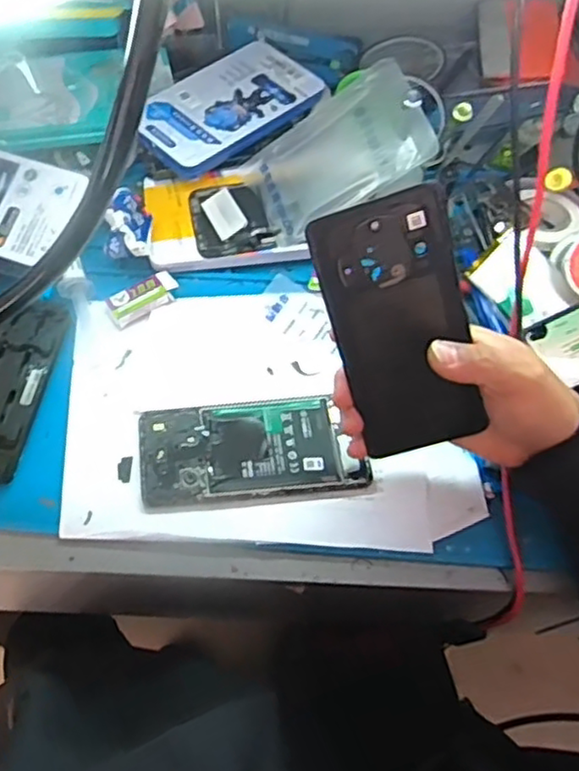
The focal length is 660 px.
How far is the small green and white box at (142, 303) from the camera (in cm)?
54.5
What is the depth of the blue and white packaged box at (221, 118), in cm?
59.3
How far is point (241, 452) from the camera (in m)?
0.480
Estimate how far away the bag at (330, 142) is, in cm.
52.4
